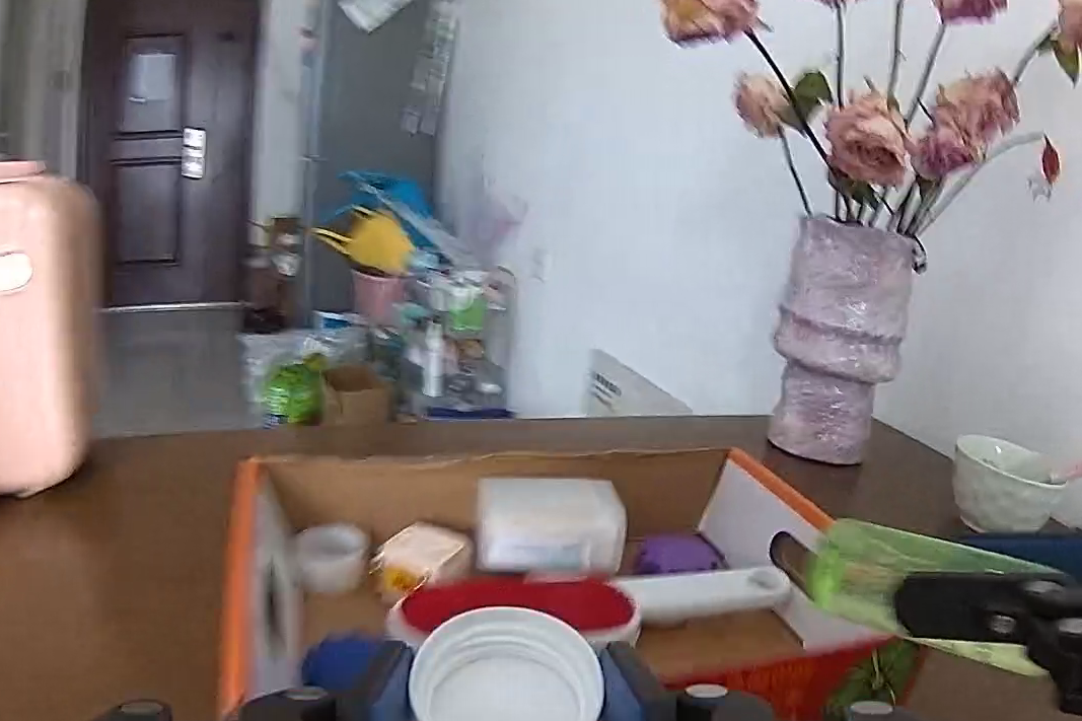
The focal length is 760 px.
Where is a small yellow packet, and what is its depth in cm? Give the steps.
Position in the image: (423, 554)
Opposite edges: (370, 572), (470, 540)
Size in the image = sqrt((470 - 370)**2 + (572 - 540)**2) = 105 px
True size ~ 6.0 cm
Depth = focal length * true size / size in the image = 760 * 6.0 / 105 = 43.4 cm
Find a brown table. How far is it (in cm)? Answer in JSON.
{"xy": [38, 609], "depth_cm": 37.7}
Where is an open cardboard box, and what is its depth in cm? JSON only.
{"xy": [494, 467], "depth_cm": 47.4}
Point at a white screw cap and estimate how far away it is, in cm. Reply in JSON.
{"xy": [506, 696], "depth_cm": 13.9}
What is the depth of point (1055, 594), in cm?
14.4
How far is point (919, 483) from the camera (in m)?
0.697
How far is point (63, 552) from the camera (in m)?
0.436
